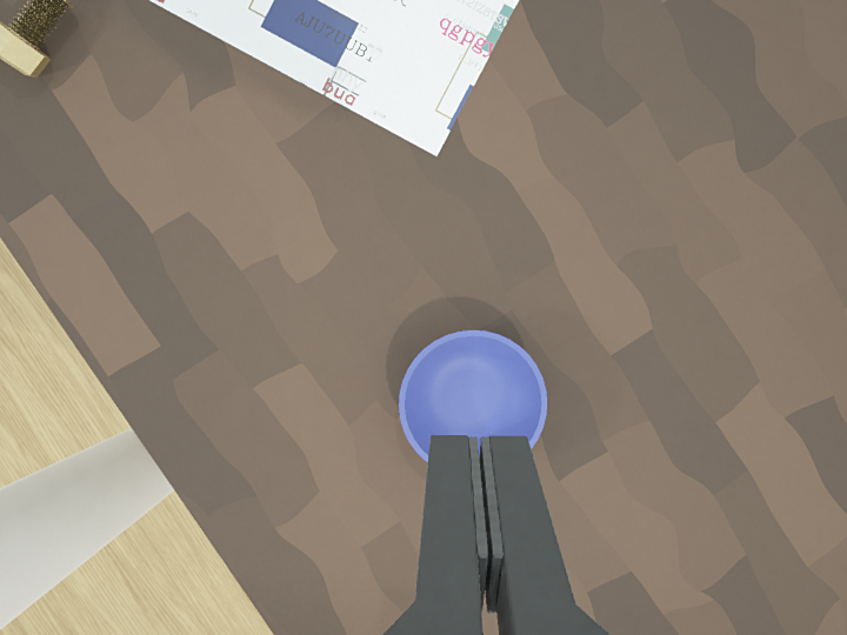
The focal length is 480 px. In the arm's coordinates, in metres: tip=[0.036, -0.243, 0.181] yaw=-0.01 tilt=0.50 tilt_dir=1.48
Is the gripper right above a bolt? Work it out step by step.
Bolt: at (29, 35)
Spot straight below the gripper: (441, 367)
Gap right in the image ~ -0.218 m
Gap up in the image ~ 0.177 m
Image right, in the arm's axes = (cos(yaw), sin(yaw)) = (cos(-0.01), sin(-0.01)) = (1.000, -0.010)
Image up, in the arm's axes = (-sin(yaw), cos(yaw)) = (0.010, 1.000)
Move = gap right * image right + gap up * image up = -0.218 * (1.000, -0.010) + 0.177 * (0.010, 1.000) = (-0.216, 0.179) m
Goal = tip + move = (0.036, -0.243) + (-0.216, 0.179) = (-0.180, -0.064) m
Distance to move = sqrt((-0.216)**2 + 0.179**2) = 0.281 m
Lined up (within 0.02 m)? 0.281 >= 0.02, so no
